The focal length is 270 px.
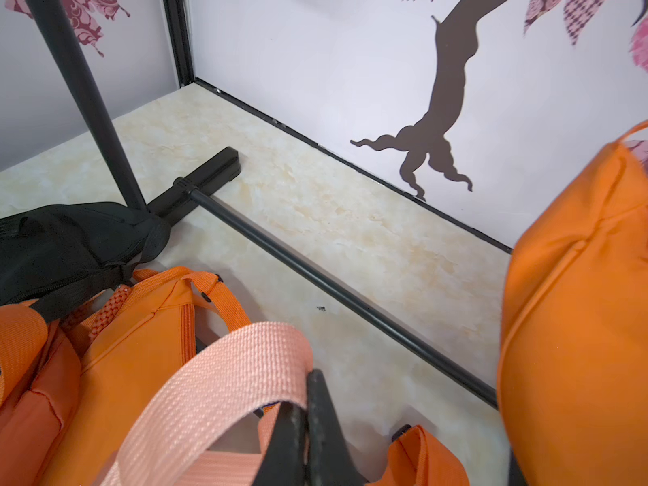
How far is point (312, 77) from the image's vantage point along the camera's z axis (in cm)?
53.8

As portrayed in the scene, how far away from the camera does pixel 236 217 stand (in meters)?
0.421

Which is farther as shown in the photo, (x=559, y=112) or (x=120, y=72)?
(x=120, y=72)

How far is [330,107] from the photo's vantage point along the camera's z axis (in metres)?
0.560

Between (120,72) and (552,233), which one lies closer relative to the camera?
(552,233)

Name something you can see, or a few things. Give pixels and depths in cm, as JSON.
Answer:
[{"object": "black bag", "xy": [33, 244], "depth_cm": 30.4}]

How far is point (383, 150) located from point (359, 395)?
427mm

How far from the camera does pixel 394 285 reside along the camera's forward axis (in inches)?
17.33

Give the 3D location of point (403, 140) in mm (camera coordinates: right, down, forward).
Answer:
(153, -189, 539)

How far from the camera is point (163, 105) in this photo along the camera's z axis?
1.822 ft

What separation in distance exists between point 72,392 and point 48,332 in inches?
2.42

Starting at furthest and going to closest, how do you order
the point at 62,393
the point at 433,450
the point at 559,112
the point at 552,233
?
1. the point at 559,112
2. the point at 433,450
3. the point at 62,393
4. the point at 552,233

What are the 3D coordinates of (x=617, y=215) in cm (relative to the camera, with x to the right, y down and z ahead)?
(16.8, -1.5, 16.7)

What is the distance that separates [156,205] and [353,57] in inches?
16.06

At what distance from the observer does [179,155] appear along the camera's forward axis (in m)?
0.487

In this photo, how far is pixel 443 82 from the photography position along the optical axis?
0.454 m

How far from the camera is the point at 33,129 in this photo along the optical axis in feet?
1.478

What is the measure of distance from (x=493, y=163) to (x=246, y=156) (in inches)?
17.88
